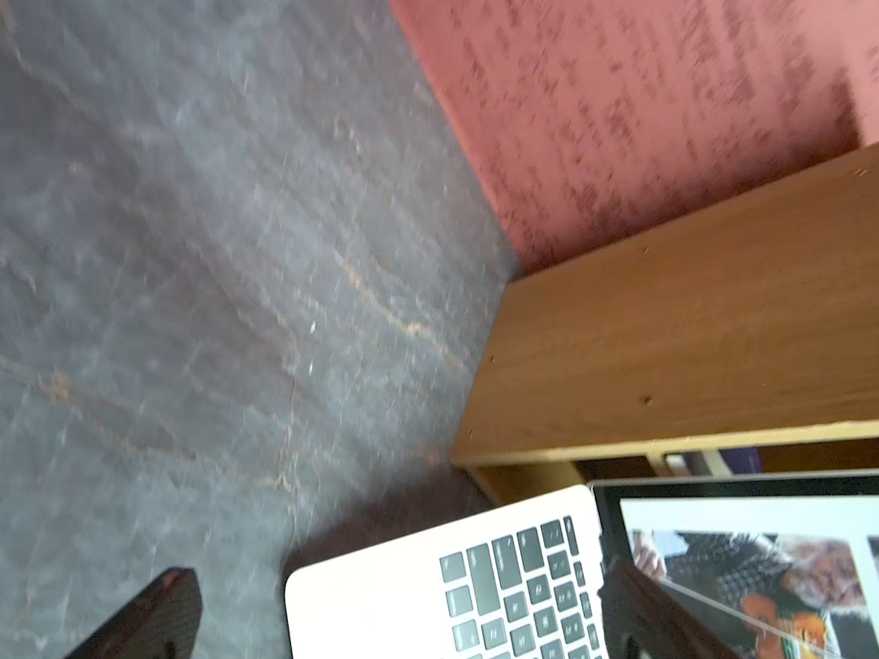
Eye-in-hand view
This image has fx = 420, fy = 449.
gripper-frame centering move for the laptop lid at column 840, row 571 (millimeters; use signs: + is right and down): 232, 110
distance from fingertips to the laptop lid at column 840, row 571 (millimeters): 270
